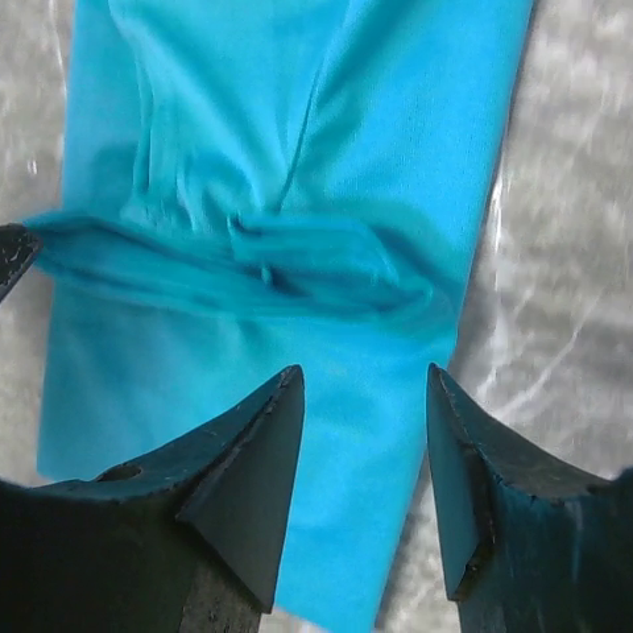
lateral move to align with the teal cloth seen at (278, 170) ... 0.038 m to the left.
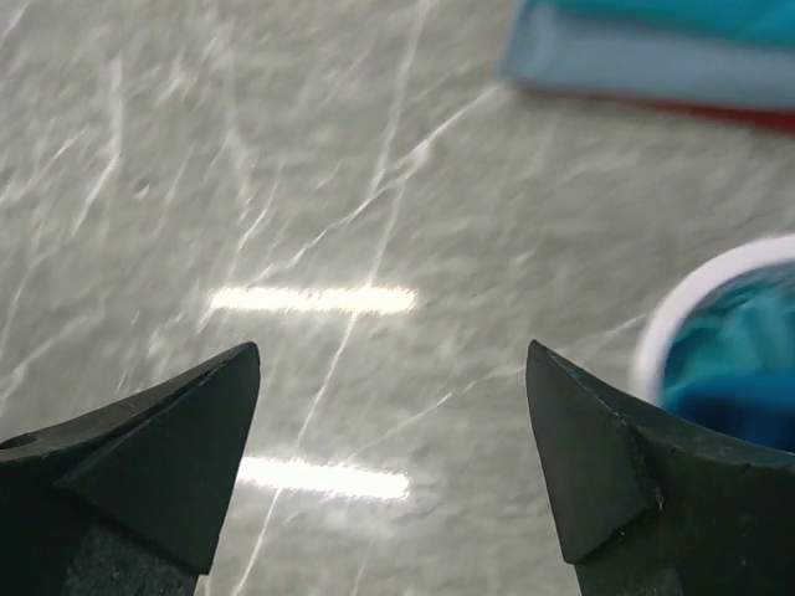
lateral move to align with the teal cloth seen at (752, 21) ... 0.179 m to the right.
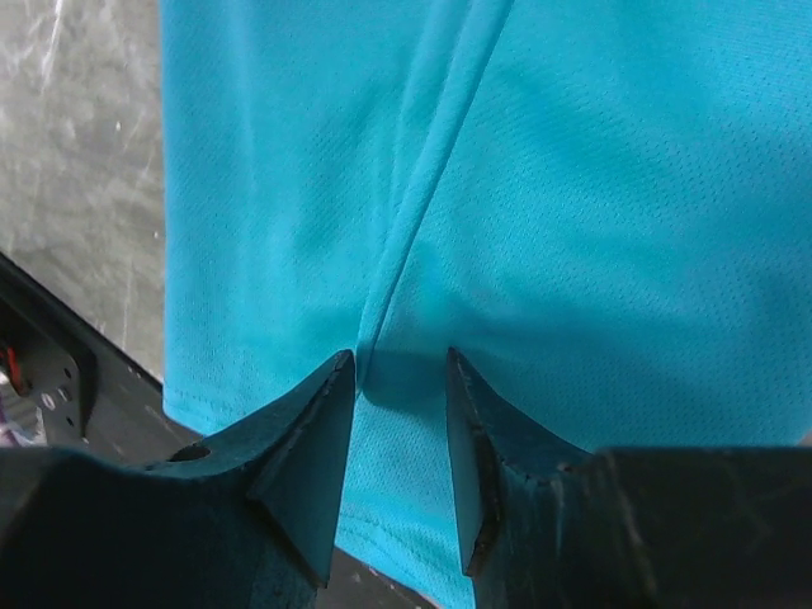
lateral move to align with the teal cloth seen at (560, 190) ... 0.039 m to the right.
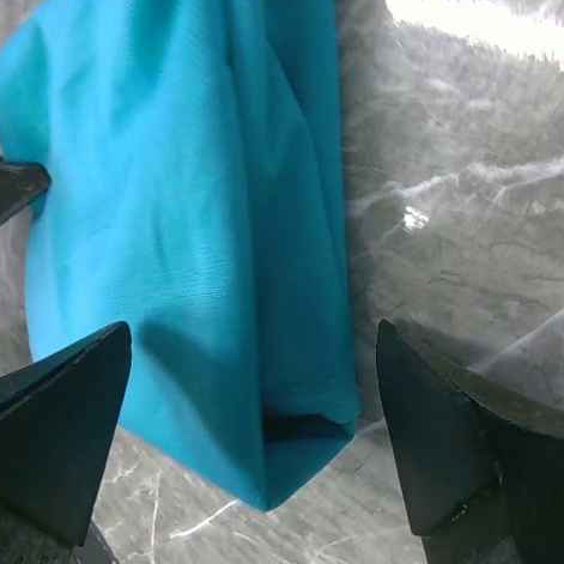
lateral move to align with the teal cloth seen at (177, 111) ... 0.021 m to the left.
